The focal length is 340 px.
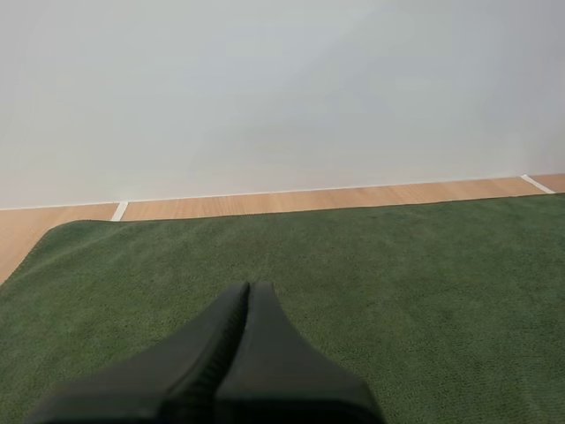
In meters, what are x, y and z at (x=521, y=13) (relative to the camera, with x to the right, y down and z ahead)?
(0.281, -0.237, 0.411)

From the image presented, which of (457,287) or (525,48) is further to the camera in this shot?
(525,48)

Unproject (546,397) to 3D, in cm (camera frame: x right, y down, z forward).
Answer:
(17.4, 12.7, 23.0)

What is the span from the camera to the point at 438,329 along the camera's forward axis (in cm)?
28.0

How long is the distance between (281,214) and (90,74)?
27.3 cm

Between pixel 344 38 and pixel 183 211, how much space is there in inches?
11.58

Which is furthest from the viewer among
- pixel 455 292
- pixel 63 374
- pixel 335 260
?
pixel 335 260

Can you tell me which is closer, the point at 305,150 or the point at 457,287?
the point at 457,287

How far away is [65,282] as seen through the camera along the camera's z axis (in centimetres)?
32.7

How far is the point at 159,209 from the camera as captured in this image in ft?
1.50

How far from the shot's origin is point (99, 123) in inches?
16.39

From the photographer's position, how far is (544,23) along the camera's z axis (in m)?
0.42

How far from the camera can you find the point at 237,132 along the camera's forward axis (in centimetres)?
44.5

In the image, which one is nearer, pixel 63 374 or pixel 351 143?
pixel 63 374

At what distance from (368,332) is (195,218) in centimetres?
25.1

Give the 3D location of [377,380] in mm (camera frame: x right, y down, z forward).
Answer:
(63, 121, 241)

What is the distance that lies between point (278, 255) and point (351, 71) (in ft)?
0.80

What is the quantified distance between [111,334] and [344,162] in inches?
13.81

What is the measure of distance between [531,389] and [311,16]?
39.8 cm

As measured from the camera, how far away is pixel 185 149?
44.8cm

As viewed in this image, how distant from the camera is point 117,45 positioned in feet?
1.23

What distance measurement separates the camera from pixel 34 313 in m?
0.29

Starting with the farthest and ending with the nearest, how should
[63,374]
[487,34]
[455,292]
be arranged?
[487,34], [455,292], [63,374]
